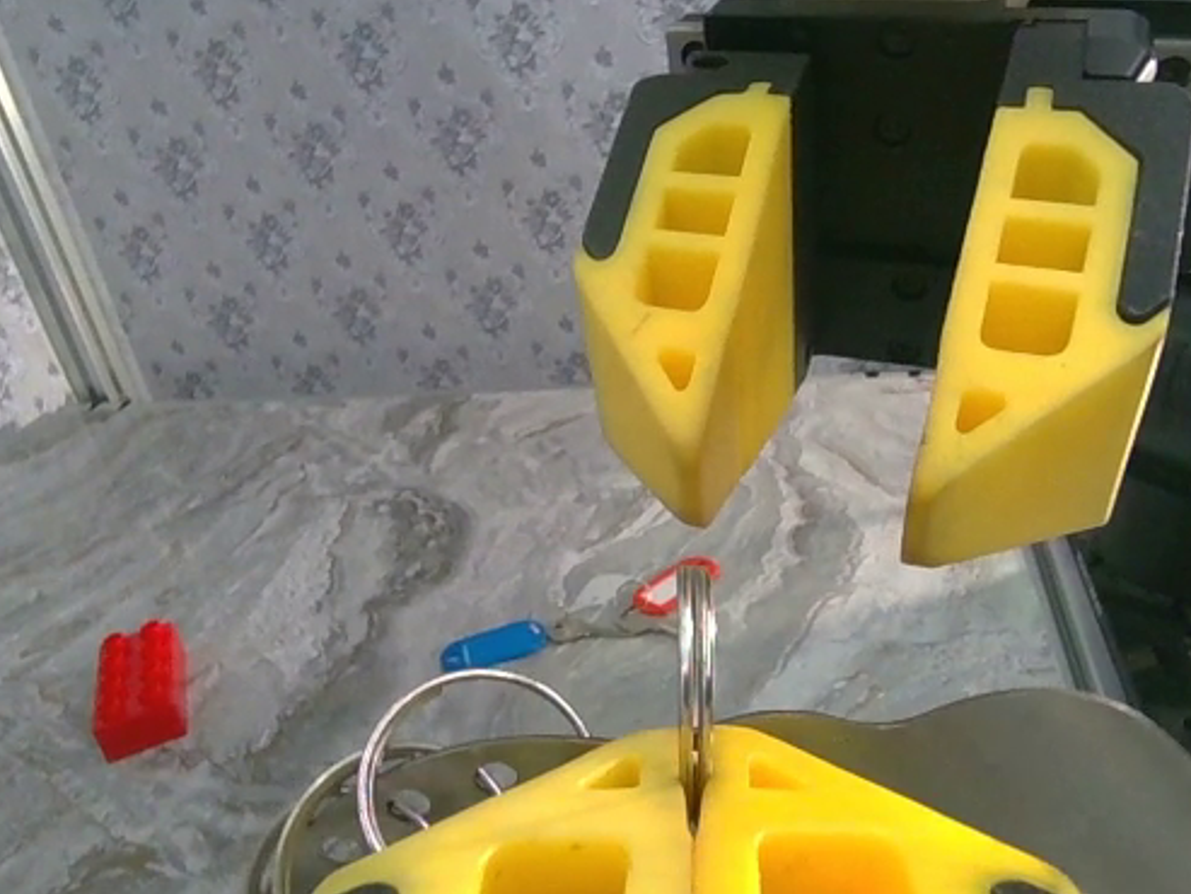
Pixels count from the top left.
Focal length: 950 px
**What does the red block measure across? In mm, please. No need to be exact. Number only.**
36

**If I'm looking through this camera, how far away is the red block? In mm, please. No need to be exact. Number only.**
394

